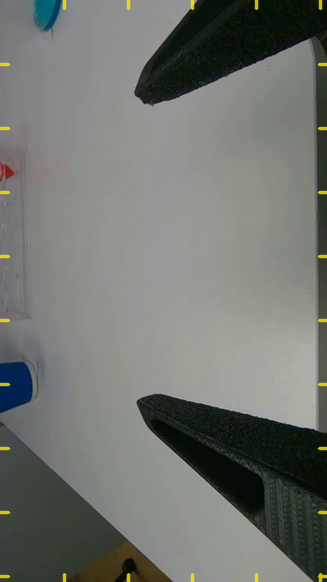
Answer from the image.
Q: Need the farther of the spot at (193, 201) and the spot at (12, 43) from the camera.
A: spot at (12, 43)
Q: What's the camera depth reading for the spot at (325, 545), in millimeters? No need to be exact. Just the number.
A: 65
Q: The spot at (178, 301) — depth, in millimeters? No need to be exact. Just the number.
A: 303
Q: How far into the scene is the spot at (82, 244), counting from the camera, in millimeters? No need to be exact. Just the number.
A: 410
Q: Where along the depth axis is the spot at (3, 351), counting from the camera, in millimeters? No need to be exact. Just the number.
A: 642
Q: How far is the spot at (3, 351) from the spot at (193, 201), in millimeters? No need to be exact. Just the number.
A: 500
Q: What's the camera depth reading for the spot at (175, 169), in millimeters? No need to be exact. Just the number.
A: 294
